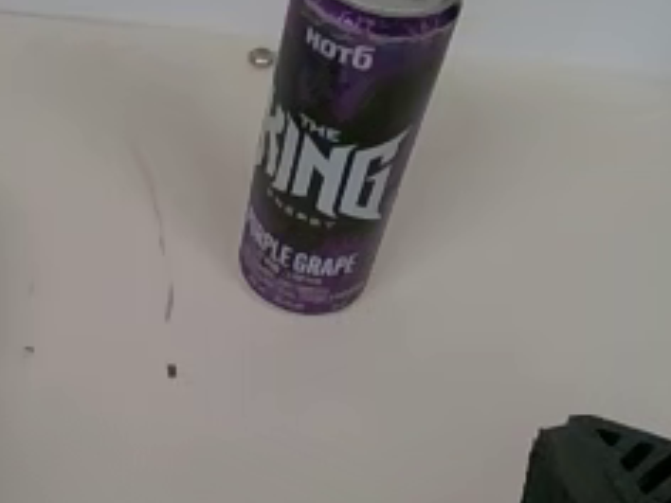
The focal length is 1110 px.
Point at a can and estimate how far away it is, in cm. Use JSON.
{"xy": [373, 7], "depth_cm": 35.0}
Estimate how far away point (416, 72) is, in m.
0.368
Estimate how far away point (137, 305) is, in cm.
46.5
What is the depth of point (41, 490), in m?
0.408
